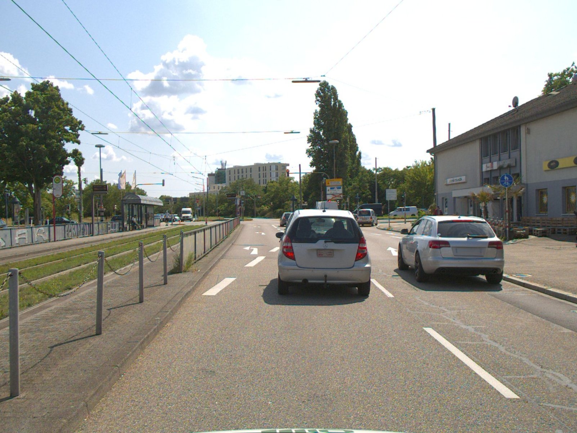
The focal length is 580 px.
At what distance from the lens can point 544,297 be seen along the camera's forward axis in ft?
36.0

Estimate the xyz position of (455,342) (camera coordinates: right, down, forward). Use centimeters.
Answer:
(201, 145, 706)

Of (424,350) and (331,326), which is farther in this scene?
(331,326)

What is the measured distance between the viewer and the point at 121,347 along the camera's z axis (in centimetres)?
611

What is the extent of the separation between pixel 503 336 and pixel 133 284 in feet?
23.8

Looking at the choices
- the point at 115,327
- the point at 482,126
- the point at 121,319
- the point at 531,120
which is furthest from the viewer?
the point at 482,126

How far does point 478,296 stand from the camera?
11.0m

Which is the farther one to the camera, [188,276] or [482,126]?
[482,126]

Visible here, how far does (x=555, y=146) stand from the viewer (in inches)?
1333

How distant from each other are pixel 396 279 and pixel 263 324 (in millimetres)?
6517

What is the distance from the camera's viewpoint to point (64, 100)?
182 ft

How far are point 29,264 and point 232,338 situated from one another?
1439 centimetres

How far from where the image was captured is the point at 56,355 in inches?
223

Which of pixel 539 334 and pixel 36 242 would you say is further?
pixel 36 242

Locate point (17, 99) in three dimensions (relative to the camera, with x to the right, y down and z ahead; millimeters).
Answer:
(-24905, -10209, 52914)

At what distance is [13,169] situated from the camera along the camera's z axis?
5622 cm

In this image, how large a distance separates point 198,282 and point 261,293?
1.62 metres

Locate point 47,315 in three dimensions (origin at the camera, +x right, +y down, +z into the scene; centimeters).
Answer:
(-345, 135, 828)

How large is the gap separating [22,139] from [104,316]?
155ft

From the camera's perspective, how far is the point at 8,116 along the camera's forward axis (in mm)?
51701

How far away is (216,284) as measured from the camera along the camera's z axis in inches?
494

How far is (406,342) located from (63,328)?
4.19 metres

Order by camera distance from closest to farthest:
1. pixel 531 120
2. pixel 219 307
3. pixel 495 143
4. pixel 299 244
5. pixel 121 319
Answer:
pixel 121 319
pixel 219 307
pixel 299 244
pixel 531 120
pixel 495 143
